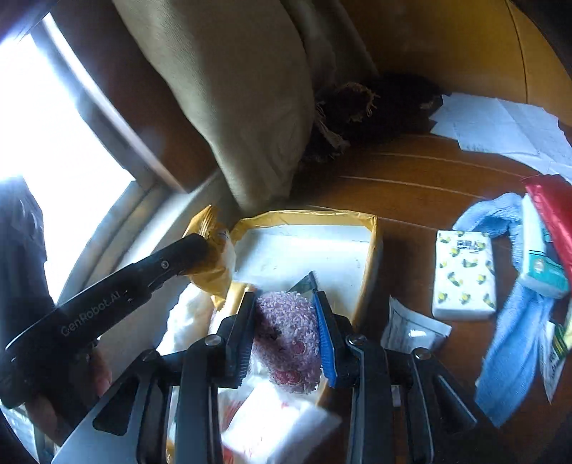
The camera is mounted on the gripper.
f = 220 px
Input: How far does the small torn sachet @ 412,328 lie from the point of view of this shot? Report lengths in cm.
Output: about 13.9 cm
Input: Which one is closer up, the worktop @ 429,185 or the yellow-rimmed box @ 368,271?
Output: the yellow-rimmed box
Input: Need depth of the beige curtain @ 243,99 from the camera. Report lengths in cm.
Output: about 20.8 cm
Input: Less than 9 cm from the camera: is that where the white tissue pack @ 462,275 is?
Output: no
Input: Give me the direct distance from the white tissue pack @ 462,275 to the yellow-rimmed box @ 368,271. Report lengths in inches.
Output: about 3.2 in
